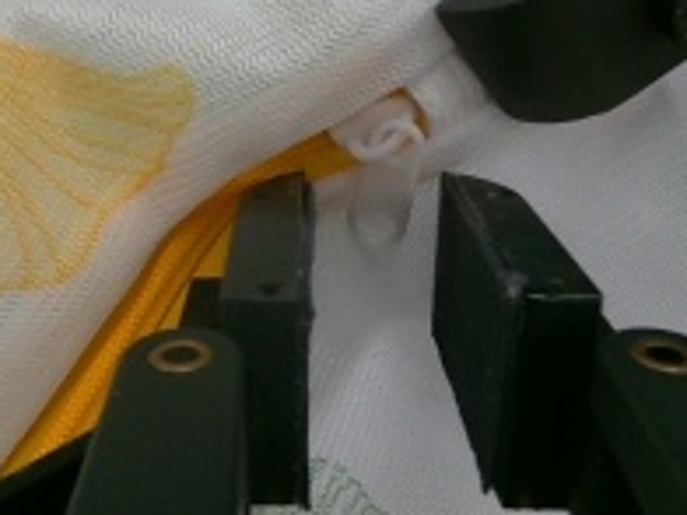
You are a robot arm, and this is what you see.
> closer to camera: the surface at [278, 75] or the surface at [198, 425]?
The surface at [198, 425] is closer to the camera.
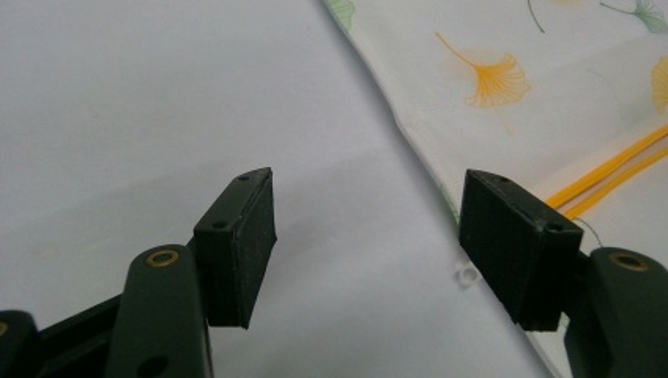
> closer to camera: the surface at [40, 24] or the surface at [493, 207]?
The surface at [493, 207] is closer to the camera.
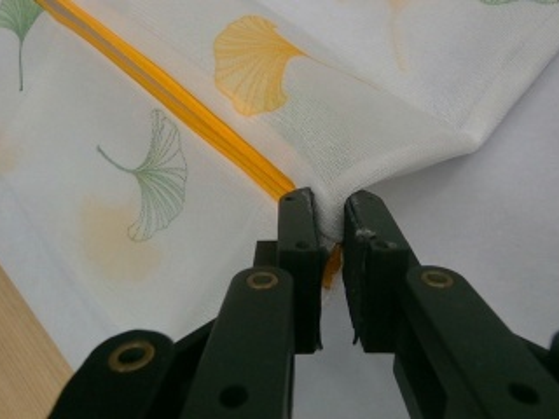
> closer to camera: the surface at [392, 287] or the surface at [255, 60]?
The surface at [392, 287] is closer to the camera.
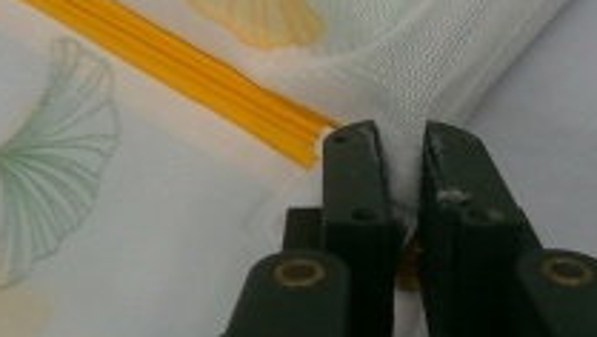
> closer to camera: the surface at [524, 304] or the surface at [144, 64]?
The surface at [524, 304] is closer to the camera.
